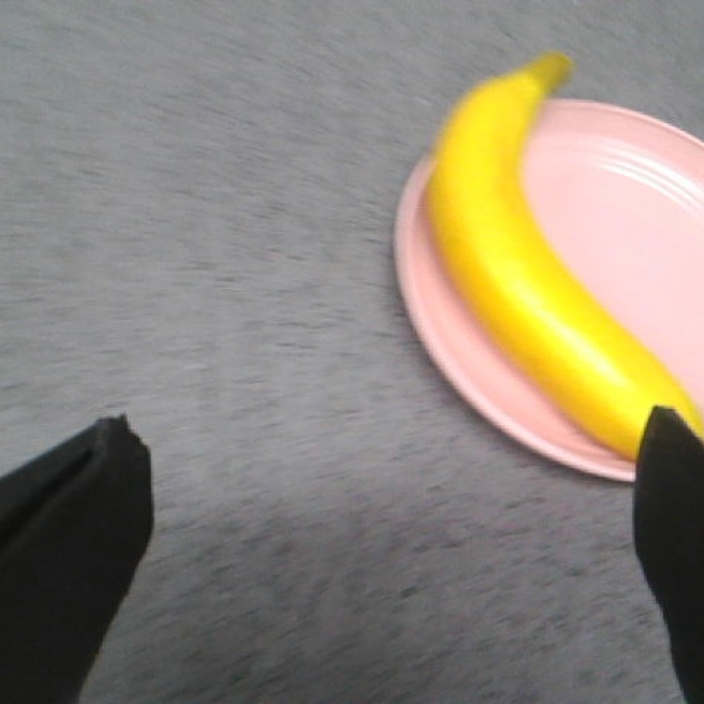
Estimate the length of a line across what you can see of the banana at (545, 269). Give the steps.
Physical span ≈ 16.5 cm
Endpoints: (479, 85), (610, 446)
Span in pixels = √((610 − 479)² + (446 − 85)²) = 384 px
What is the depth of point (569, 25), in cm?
44.5
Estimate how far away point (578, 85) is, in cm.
41.6
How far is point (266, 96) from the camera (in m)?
0.366
